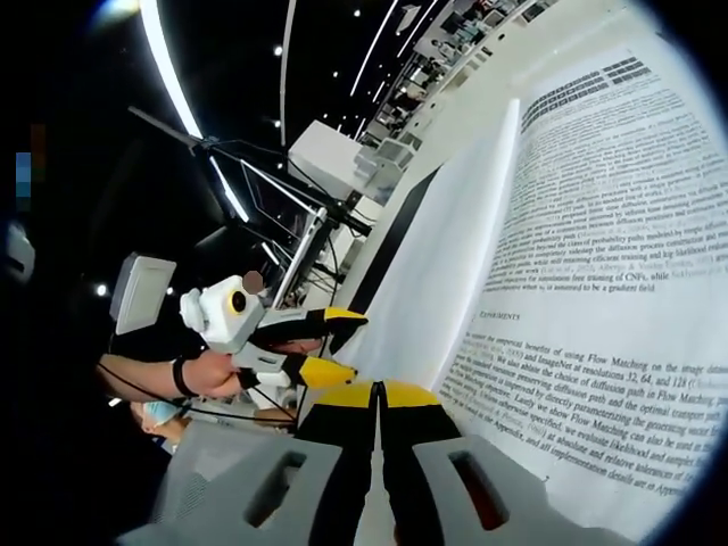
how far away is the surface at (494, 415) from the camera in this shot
6.5 centimeters
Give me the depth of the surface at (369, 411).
7.7 centimeters
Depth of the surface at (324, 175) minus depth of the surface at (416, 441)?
412.6 centimeters
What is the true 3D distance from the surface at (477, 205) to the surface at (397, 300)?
10.4 centimeters
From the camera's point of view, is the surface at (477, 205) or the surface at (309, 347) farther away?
The surface at (309, 347)
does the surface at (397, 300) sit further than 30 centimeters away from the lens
No
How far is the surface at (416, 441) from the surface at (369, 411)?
2.3 centimeters
